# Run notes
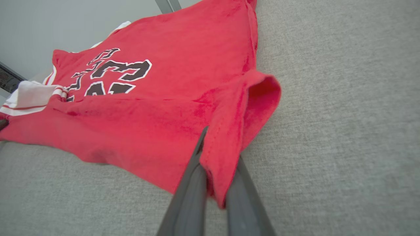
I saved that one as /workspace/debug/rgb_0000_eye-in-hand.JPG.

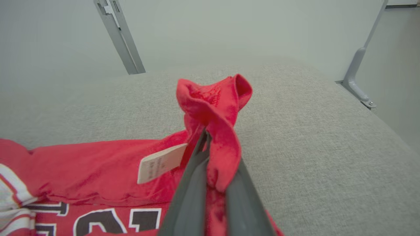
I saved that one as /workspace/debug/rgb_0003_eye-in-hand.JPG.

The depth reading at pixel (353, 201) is 14.8 cm.
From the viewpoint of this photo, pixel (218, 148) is 7.9 cm away.
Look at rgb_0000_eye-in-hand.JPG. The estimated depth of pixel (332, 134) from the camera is 9.7 cm.
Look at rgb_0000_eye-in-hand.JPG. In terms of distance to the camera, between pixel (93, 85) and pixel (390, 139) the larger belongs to pixel (93, 85).
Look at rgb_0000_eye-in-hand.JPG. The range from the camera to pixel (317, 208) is 8.2 cm.
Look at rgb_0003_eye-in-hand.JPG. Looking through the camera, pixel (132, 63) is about 67.3 cm away.
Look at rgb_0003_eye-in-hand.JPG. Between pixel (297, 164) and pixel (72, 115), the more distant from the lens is pixel (72, 115).
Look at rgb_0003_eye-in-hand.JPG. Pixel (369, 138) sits 19.9 cm from the camera.
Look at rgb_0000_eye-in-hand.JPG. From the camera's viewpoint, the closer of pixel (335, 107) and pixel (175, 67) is pixel (335, 107).
